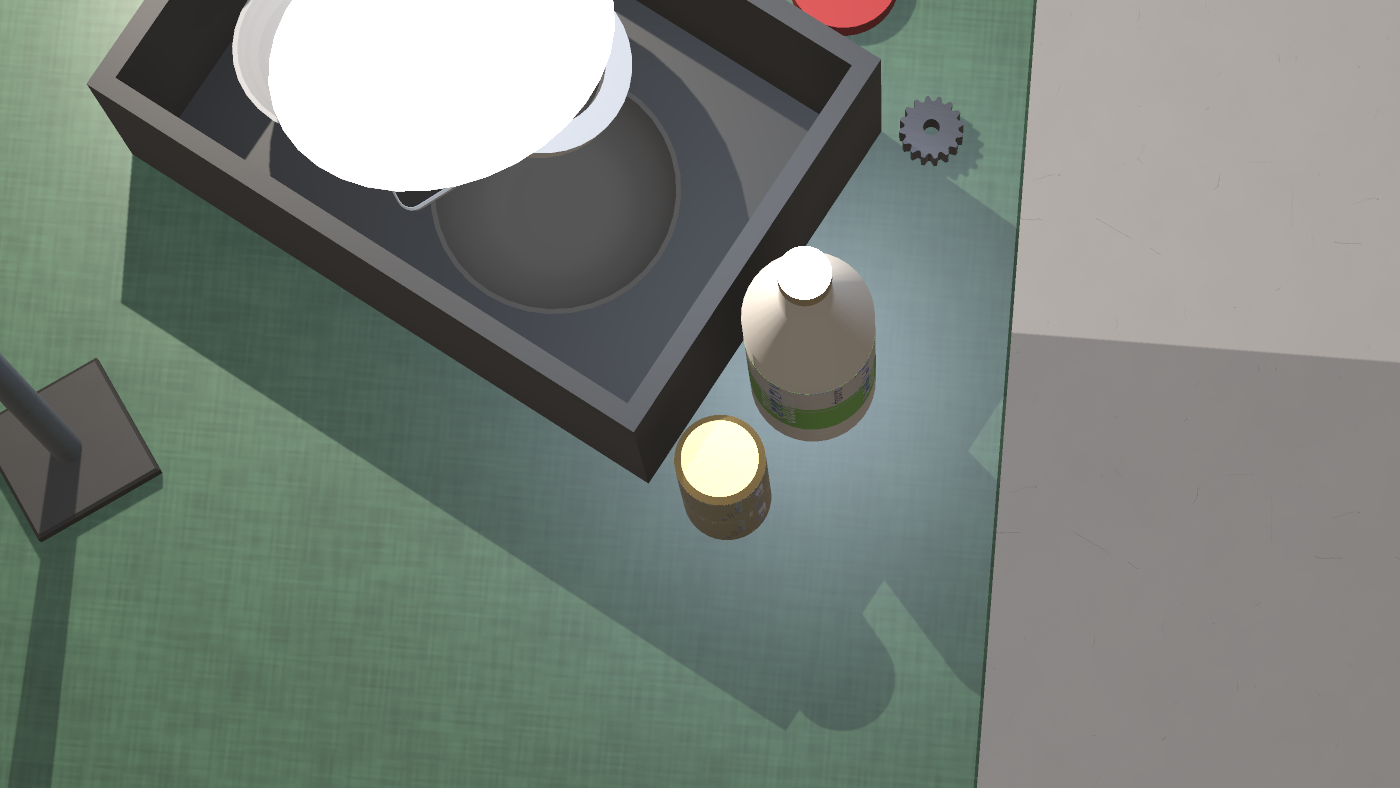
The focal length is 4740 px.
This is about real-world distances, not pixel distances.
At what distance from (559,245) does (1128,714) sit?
1.007 metres

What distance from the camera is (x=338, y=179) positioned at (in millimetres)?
2905

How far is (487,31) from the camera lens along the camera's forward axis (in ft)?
9.153

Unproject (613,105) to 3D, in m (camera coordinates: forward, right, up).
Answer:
(2.825, -0.052, 0.172)

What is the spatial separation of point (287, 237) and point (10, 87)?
0.734 feet

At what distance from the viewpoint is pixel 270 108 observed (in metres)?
2.790

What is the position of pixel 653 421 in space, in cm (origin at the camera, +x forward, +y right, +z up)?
(274.1, -2.7, -1.6)

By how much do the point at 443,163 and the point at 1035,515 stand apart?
113.9 cm

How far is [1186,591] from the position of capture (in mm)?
3752

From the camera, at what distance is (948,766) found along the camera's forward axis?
2.825 m

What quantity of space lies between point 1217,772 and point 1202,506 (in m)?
0.212

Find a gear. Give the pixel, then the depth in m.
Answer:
(925,120), 2.880 m

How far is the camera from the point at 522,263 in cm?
288.4

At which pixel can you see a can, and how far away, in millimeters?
(723, 477), 2727 millimeters

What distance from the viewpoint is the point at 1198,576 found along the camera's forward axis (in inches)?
147.79

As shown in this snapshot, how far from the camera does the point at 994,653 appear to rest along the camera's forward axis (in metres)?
3.749
